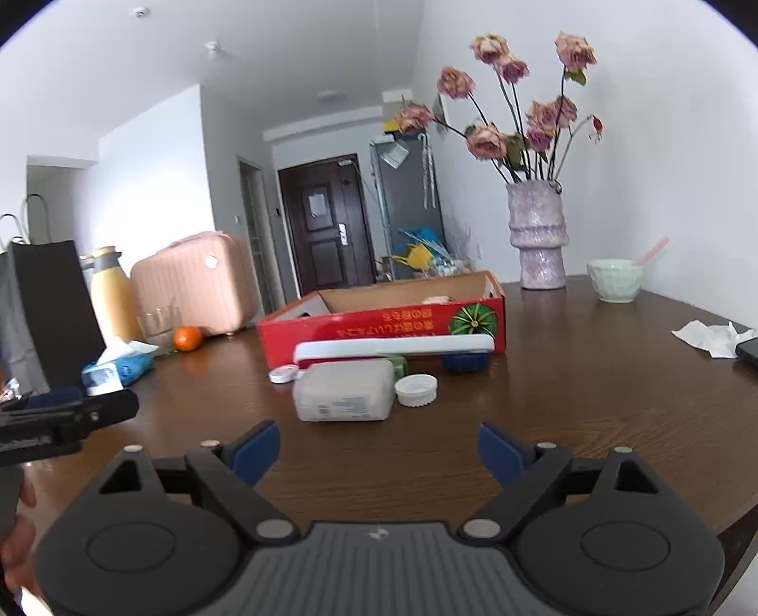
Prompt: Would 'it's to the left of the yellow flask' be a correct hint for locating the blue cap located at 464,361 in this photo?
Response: No

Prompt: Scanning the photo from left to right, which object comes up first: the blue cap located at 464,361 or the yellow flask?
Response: The yellow flask

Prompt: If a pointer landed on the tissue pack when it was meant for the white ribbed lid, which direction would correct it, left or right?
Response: Right

